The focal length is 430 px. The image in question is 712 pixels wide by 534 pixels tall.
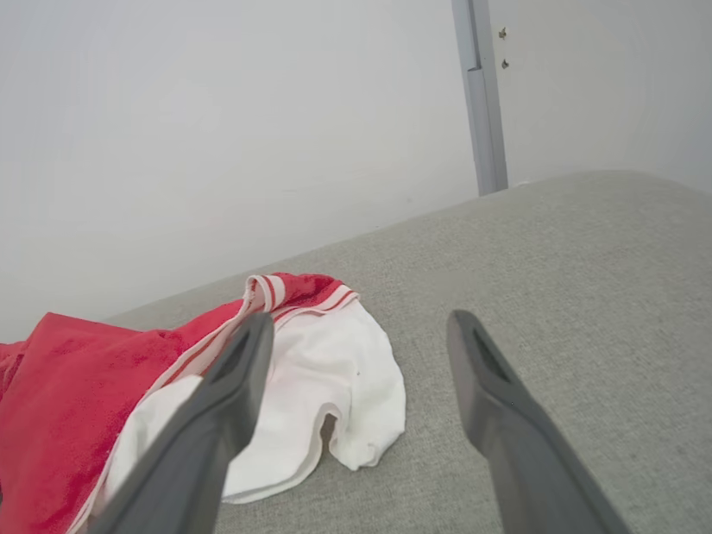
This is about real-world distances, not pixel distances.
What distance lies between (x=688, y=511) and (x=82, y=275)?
65.5 cm

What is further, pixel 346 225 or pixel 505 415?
pixel 346 225

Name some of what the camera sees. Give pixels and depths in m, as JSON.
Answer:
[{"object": "grey post", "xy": [476, 71], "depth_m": 0.597}, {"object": "garment", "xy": [59, 388], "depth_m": 0.230}, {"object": "pale wall", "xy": [146, 113], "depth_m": 0.497}]

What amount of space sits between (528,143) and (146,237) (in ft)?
1.920

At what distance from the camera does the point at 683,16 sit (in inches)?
23.87

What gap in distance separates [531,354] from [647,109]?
640mm

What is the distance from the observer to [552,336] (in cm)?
25.5

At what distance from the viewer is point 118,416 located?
227 millimetres

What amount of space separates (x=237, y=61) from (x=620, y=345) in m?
0.478

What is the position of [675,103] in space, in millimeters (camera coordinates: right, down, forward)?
(518, -266, 674)

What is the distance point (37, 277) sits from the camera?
0.563 metres

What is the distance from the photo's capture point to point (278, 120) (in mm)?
532

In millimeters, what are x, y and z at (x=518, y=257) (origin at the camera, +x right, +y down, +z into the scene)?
(125, -7, 332)

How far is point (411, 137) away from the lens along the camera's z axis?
1.887 feet

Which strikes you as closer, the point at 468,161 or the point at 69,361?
the point at 69,361

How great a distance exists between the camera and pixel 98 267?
1.884 ft

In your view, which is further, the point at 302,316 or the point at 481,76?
the point at 481,76

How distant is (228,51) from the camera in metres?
0.484
